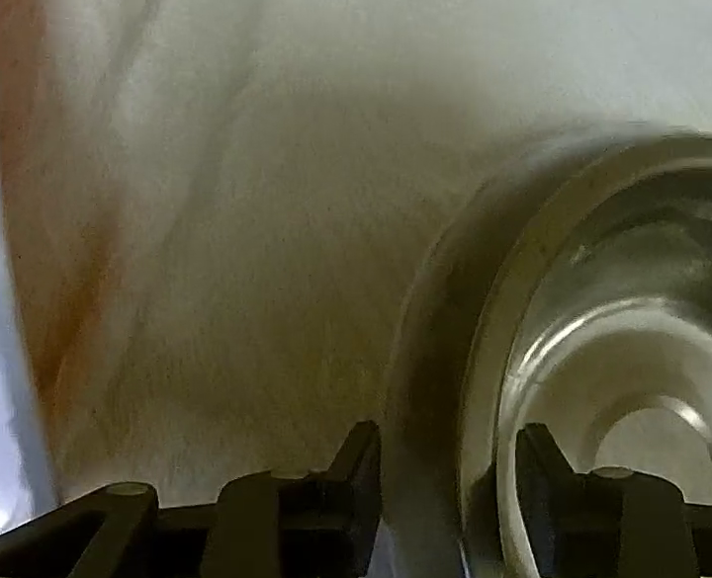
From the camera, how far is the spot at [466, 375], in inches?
Approximately 5.1 in.
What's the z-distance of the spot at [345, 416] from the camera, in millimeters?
I'd estimate 194 mm.
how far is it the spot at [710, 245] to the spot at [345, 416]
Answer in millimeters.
Straight line: 112 mm.
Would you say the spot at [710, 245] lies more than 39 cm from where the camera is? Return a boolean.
false
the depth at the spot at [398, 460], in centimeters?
It's about 13.5 cm away.
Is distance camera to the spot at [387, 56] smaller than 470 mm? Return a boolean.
true
